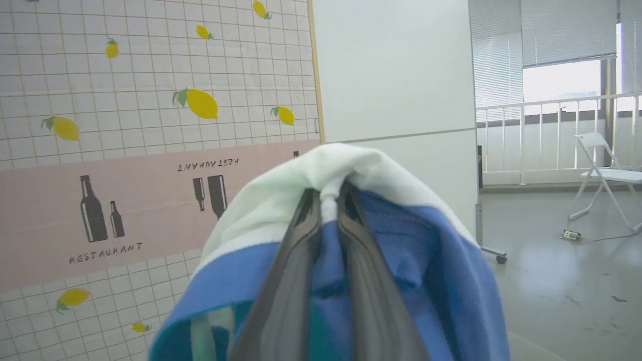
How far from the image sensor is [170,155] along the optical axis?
0.567 m

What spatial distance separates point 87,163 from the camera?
0.500 meters

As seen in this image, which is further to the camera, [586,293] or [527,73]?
[527,73]

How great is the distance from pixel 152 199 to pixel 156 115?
7.72 inches

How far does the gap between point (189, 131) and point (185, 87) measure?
101mm

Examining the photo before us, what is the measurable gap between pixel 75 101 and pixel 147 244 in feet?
1.130

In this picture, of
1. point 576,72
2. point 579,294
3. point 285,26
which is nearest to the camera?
point 285,26

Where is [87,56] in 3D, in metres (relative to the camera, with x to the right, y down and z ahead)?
(-0.475, -0.236, 0.477)

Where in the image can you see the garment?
(426, 240)

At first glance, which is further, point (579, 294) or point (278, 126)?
point (579, 294)

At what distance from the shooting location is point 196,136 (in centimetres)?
58.4

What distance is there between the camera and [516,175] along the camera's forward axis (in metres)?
2.673

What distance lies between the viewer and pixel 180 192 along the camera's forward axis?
1.925ft

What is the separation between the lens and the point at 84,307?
503mm

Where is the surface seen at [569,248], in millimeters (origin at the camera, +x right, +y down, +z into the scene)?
(1789, 554, 1662)

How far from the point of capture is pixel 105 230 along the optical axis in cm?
53.1

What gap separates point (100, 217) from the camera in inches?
20.65

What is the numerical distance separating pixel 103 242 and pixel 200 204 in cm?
21.9
